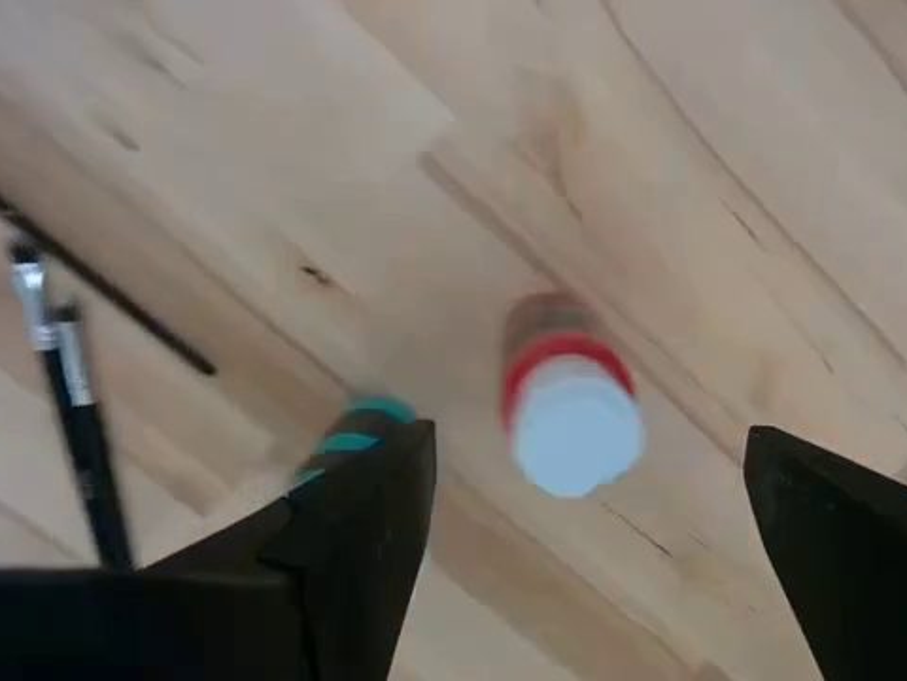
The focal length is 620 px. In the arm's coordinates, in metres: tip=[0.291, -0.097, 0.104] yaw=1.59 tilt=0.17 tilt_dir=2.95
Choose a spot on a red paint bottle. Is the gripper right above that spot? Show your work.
Red paint bottle: pixel (573, 405)
Spot straight below the gripper: (587, 420)
Error right in the image ≈ -0.003 m
Error up in the image ≈ 0.003 m
Image right, in the arm's axes = (cos(yaw), sin(yaw)) = (cos(1.59), sin(1.59)) = (-0.019, 1.000)
Image up, in the arm's axes = (-sin(yaw), cos(yaw)) = (-1.000, -0.019)
Move = error right × image right + error up × image up = -0.003 × (-0.019, 1.000) + 0.003 × (-1.000, -0.019) = (-0.003, -0.003) m
Goal = tip + move = (0.291, -0.097) + (-0.003, -0.003) = (0.288, -0.100) m
Distance to move = √((-0.003)² + (-0.003)²) = 0.004 m
Lined up (within 0.02 m)? 0.004 < 0.02, so yes
